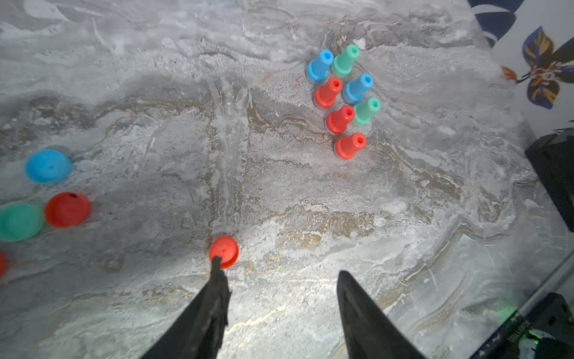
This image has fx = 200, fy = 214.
**How should the gripper move laterally to back off from the outer red cap near column 349, row 145: to the right or to the left?**
left

**Which way, right or left, should the blue cap near column 48, row 166 be shifted to be centred horizontally in the image?**
right

**is the red round cap near column 66, row 210 on the right or left of the robot hand in this shot?**
left

**Down or up in the picture: which way must the outer red cap near column 349, row 145 go to end up at the red round cap near column 66, row 210?**
down

